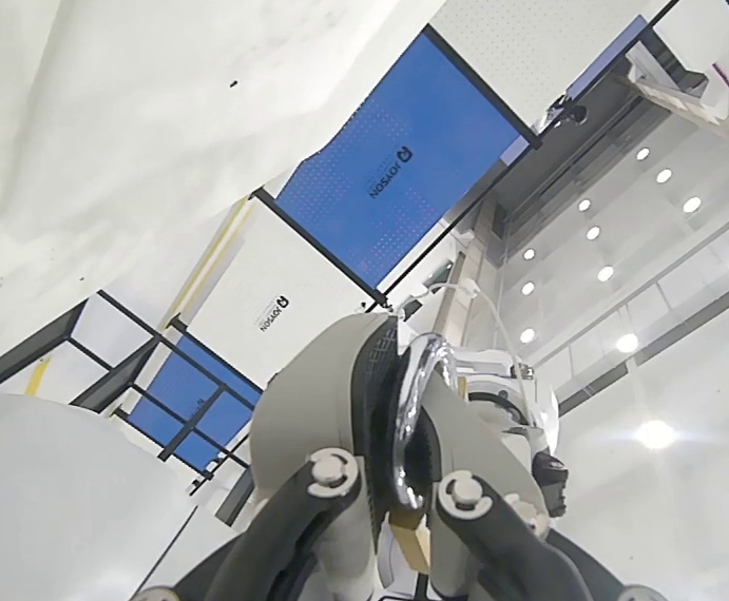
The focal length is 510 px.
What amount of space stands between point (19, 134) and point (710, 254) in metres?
10.375

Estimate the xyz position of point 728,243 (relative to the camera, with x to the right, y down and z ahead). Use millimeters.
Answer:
(6319, -1049, 8326)

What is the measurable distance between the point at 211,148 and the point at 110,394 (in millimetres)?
2282

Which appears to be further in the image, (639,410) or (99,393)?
(639,410)

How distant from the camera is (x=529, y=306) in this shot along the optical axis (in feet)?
34.748

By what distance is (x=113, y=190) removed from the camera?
0.843 feet

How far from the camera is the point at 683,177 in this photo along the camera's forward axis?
948.6 centimetres

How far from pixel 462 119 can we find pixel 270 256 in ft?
6.118

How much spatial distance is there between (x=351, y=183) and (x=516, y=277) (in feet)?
27.177

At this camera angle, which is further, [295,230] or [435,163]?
[295,230]

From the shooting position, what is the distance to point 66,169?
20.8 cm

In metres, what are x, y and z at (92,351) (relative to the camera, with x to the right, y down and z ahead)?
(-1.657, 0.313, 3.173)

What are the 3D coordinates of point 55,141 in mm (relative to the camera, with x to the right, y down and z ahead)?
(-106, -54, 187)

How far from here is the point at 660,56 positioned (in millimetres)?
9910

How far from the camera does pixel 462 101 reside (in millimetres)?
3149

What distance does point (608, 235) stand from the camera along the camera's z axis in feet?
32.933

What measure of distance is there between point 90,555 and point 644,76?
40.147ft

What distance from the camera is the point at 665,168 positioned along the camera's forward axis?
985.2 centimetres

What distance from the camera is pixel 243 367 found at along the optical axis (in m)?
4.891

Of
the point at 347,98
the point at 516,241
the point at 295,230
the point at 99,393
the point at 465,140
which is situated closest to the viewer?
the point at 347,98

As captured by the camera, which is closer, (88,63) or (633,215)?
(88,63)

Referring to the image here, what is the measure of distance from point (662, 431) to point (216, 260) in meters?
7.084

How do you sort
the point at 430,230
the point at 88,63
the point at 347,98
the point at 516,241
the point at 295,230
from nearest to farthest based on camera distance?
the point at 88,63
the point at 347,98
the point at 430,230
the point at 295,230
the point at 516,241
